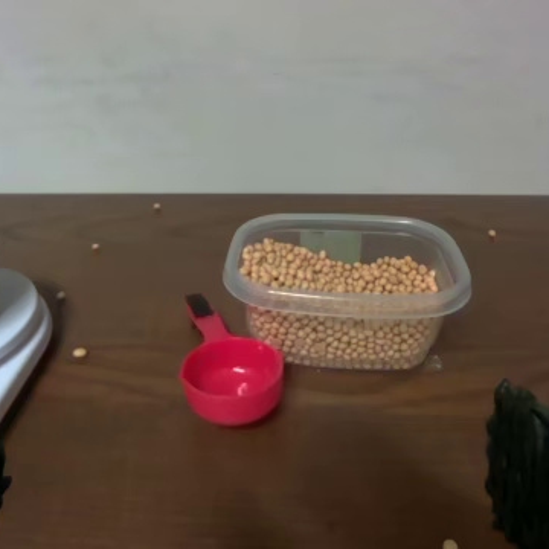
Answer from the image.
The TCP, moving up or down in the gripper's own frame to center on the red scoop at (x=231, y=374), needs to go 13.0 centimetres down.
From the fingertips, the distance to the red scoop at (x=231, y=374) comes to 24.1 centimetres.
